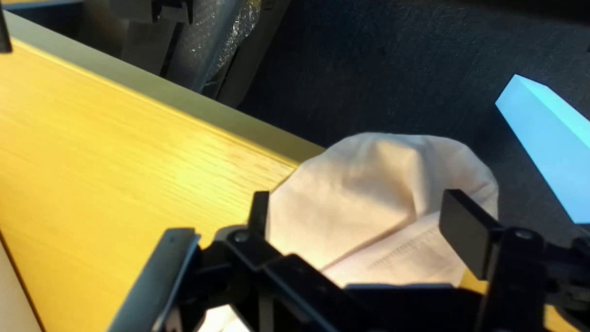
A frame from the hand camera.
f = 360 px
distance from the yellow table at pixel (120, 149) to the spot at (266, 114): 30.4 in
the t-shirt at pixel (334, 212) depth value: 7.0 in
farther from camera (the spot at (266, 114) vs the spot at (206, 157)): The spot at (266, 114)
distance camera to the spot at (346, 99): 35.3 in
